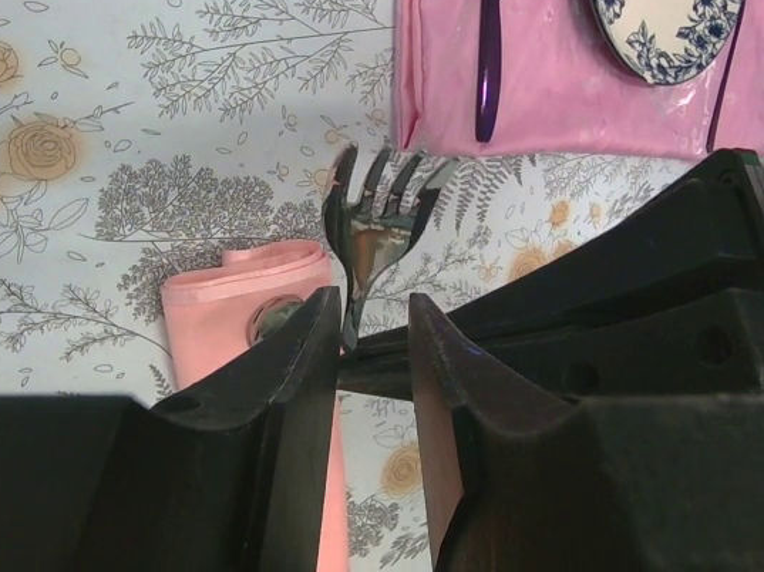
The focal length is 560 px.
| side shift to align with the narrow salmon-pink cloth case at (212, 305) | 8.2 centimeters left |
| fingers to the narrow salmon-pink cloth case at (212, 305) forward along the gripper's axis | 7.0 centimeters |
